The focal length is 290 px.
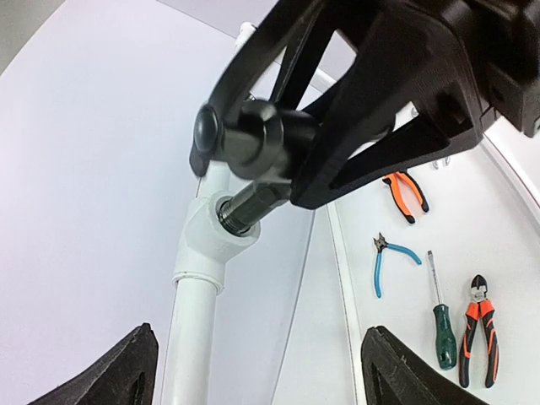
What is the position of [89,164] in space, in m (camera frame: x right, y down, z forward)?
(-0.375, -0.072, 0.543)

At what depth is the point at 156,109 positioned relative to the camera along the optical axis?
2.132ft

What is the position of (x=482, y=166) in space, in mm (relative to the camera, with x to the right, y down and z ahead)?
(365, -52, 378)

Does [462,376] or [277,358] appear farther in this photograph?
[277,358]

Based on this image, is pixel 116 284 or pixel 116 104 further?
pixel 116 104

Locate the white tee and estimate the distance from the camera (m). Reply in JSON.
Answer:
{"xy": [207, 240], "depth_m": 0.167}

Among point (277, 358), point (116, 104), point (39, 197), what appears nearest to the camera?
point (39, 197)

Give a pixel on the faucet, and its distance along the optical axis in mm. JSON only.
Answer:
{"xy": [245, 135], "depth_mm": 88}

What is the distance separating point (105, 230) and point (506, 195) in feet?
2.387

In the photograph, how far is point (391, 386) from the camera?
0.073m

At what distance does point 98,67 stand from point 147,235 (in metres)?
0.442

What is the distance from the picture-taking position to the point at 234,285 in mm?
648

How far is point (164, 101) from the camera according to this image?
665 mm

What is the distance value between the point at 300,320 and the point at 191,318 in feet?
1.829

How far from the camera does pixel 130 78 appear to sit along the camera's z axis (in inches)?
24.79

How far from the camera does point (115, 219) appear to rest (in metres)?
0.549

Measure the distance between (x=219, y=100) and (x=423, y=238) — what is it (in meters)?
0.476

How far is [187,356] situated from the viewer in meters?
0.139

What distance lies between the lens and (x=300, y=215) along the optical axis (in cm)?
78.7
